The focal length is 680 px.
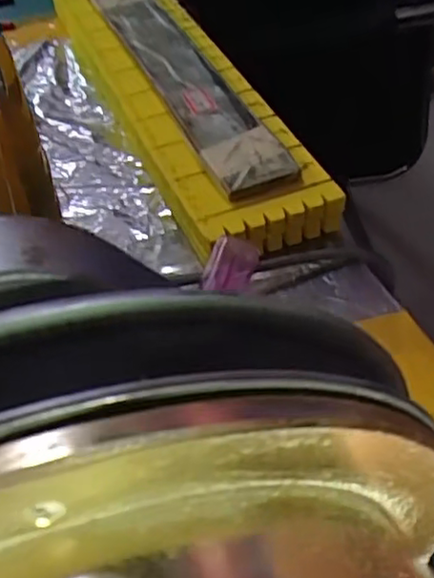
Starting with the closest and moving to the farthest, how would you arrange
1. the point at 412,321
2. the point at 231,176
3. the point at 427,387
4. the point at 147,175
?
the point at 427,387 → the point at 412,321 → the point at 231,176 → the point at 147,175

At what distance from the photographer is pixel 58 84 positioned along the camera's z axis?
0.515 meters

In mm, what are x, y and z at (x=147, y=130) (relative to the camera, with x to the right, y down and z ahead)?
(-44, -99, 431)

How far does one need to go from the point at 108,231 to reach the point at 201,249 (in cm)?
7.5

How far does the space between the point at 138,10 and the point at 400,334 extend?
0.332m

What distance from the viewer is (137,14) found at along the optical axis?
1.678 feet

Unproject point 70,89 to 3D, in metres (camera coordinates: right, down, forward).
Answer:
(-0.110, -0.150, 0.515)

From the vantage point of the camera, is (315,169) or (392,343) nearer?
(392,343)

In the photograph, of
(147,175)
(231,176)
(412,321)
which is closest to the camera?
(412,321)

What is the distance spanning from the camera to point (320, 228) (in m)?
0.379

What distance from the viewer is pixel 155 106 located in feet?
1.445

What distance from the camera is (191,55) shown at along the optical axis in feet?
1.517

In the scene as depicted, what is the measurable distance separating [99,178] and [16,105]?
10.8 cm

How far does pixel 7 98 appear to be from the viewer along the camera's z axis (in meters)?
0.330

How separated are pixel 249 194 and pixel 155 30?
0.619 feet

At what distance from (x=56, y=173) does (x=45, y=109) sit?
74 mm

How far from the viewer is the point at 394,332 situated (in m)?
0.329

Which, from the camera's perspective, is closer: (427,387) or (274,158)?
(427,387)

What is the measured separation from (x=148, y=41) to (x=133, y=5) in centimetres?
6.0

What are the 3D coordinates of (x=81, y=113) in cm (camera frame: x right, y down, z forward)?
(-9.7, -12.6, 49.2)

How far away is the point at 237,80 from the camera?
46.2 centimetres

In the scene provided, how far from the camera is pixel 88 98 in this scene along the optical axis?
0.502 meters

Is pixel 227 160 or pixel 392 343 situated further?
pixel 227 160
